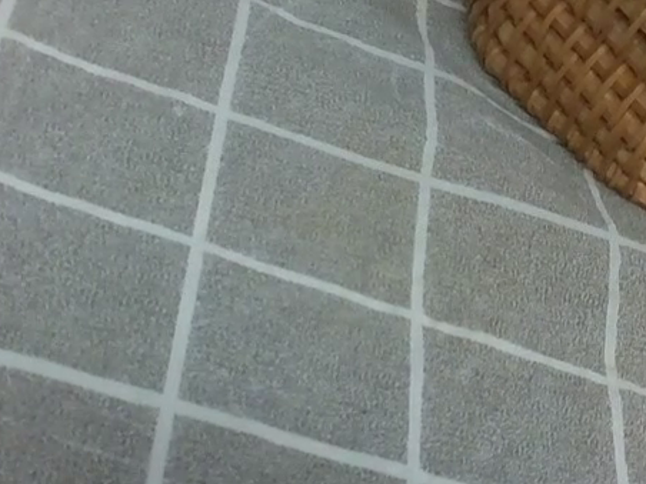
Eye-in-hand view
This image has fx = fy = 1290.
Input: Camera-to-point at (635, 473) range? A rough figure will do. Spell it out.
Output: Two hundred seventy-five millimetres
Input: From the viewpoint of this shot, is the point at (403, 367) under 200 millimetres away?
Output: No
Input: Tell me the distance from the viewpoint to the point at (15, 244). A rough figure will do. Spell it out.
Output: Two hundred forty-six millimetres
Input: In this picture, how far from the camera is the point at (239, 169)? A rough figure will do. Spell it out.
Output: Two hundred eighty-five millimetres
